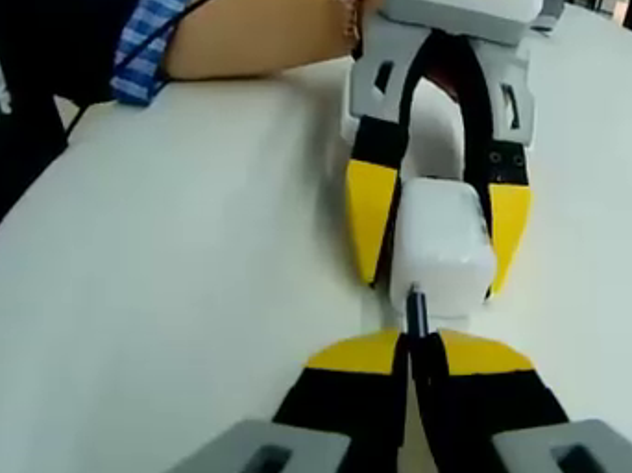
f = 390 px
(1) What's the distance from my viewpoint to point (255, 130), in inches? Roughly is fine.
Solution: Estimated at 10 in.
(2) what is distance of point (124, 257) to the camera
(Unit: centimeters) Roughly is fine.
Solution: It's 17 cm away.
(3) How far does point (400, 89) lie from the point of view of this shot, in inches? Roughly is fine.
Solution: I'd estimate 6 in.
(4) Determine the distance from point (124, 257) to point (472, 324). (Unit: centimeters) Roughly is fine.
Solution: roughly 16 cm
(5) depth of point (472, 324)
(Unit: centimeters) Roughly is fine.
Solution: Estimated at 15 cm.
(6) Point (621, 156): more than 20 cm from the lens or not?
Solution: Yes.
